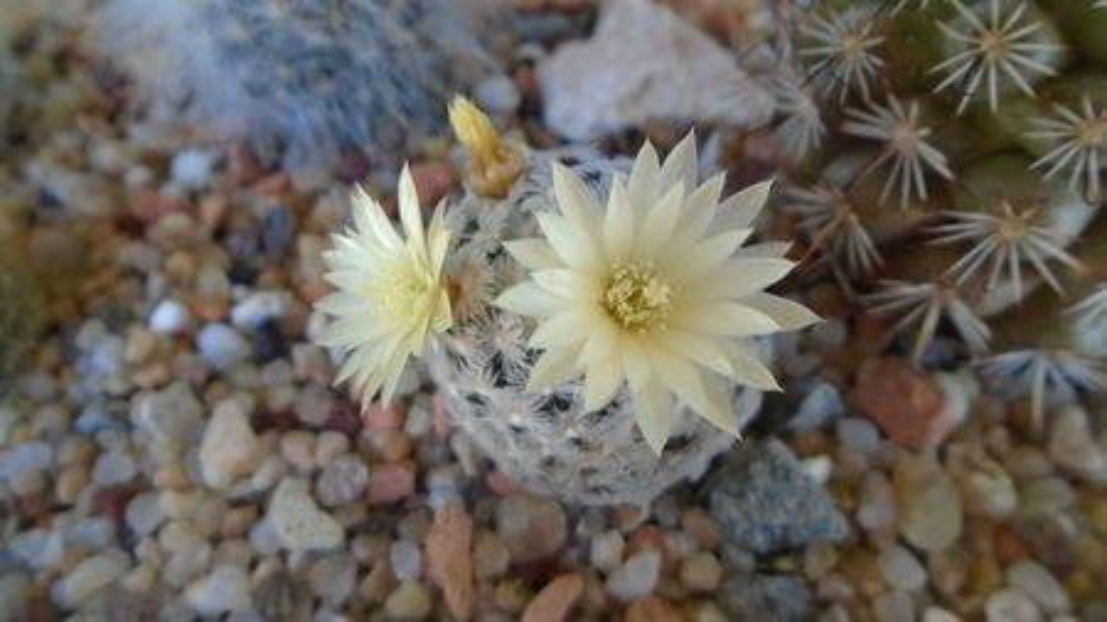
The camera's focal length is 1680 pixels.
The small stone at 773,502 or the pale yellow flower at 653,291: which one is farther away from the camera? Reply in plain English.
My answer is the small stone.

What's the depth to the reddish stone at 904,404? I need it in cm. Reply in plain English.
Roughly 15.1 cm from the viewpoint.

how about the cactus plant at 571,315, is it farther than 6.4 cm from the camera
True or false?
True.

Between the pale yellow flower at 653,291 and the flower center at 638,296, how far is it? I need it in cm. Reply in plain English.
Estimated: 0.1 cm.

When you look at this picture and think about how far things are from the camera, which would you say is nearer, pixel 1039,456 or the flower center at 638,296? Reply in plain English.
The flower center at 638,296, I think.

